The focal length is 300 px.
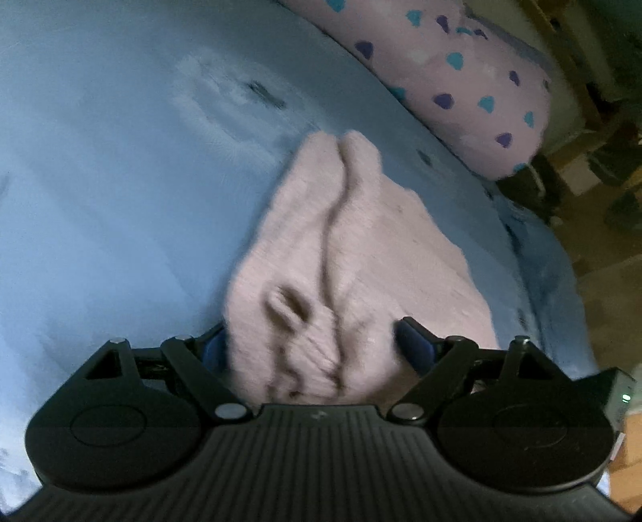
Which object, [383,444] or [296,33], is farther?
[296,33]

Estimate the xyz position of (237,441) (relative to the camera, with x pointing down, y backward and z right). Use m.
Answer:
(0.038, -0.049, -0.016)

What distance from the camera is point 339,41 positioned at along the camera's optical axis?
52.5 centimetres

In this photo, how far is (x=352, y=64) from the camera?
52.0 centimetres

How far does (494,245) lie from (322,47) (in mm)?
532

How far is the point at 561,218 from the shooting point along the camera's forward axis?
3.208ft

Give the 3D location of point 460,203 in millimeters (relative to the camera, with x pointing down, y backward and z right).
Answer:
(-94, -531, 268)

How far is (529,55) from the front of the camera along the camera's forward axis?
55.6 cm

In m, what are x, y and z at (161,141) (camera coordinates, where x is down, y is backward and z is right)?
(-0.075, -0.174, -0.108)

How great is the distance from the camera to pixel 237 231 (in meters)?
0.18

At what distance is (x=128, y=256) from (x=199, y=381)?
9.5 centimetres

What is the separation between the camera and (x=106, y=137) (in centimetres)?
14.7

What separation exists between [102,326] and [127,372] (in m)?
0.06

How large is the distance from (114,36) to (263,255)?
268 mm

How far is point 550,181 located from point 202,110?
1.37 metres

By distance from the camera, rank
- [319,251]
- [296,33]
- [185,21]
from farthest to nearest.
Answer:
1. [296,33]
2. [185,21]
3. [319,251]

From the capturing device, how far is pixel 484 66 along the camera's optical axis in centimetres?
49.4

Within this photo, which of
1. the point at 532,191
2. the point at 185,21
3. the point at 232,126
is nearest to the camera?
the point at 232,126

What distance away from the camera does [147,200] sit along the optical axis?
0.15m

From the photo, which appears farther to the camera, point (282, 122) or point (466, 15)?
point (466, 15)

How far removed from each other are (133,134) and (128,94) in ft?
0.15

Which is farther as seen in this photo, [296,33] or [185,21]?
[296,33]

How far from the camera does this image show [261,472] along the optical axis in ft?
0.14
